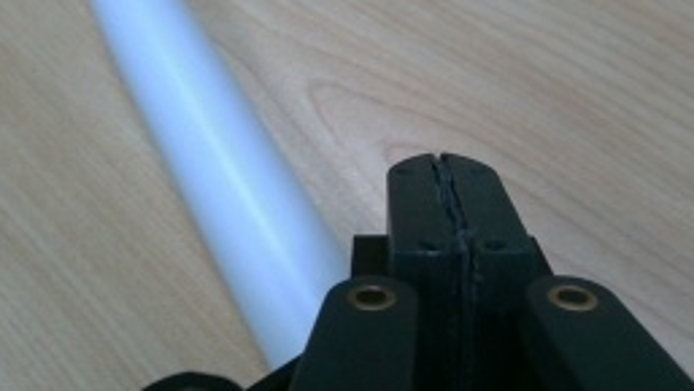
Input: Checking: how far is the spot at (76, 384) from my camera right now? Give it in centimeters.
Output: Looks like 14.0 cm.
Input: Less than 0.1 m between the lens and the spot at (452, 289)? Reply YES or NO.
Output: YES
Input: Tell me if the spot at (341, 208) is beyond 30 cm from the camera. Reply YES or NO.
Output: NO
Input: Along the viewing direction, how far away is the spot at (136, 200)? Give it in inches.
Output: I'd say 6.1 in.
